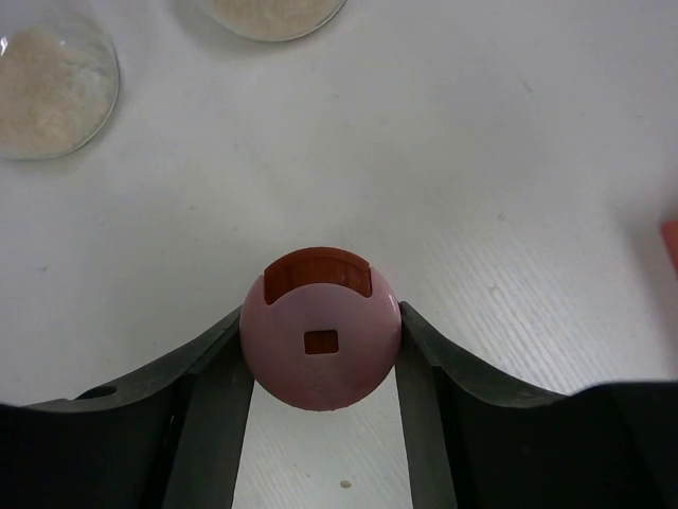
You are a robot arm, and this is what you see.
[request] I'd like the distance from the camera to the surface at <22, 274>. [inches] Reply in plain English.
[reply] Close to 10.0 inches.
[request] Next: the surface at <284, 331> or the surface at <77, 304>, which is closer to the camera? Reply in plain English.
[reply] The surface at <284, 331>.
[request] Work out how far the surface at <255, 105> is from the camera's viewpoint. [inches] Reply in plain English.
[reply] The camera is 10.1 inches from the surface at <255, 105>.
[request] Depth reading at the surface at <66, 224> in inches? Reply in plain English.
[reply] Estimated at 10.1 inches.
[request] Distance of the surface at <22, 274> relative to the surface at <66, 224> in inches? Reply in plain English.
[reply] approx 1.6 inches
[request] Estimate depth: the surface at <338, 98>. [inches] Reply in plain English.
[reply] Looks like 10.0 inches.
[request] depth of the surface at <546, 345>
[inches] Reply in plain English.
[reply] It's roughly 9.0 inches from the lens.
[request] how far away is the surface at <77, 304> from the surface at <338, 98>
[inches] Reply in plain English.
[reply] 7.9 inches
